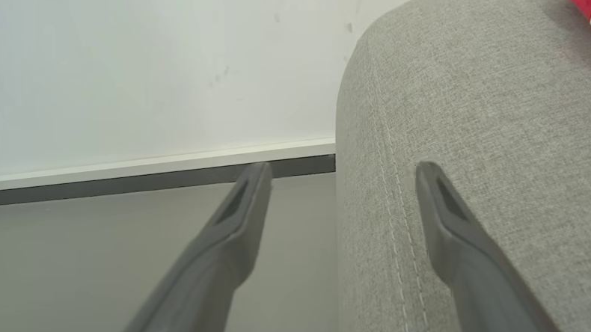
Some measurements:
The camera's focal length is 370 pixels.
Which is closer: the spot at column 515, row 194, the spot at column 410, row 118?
spot at column 515, row 194
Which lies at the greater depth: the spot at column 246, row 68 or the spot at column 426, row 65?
spot at column 246, row 68
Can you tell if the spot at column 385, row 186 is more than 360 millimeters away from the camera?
No
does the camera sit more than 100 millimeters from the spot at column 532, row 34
Yes
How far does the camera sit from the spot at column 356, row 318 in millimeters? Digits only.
153
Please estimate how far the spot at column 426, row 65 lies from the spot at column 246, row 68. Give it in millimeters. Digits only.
351
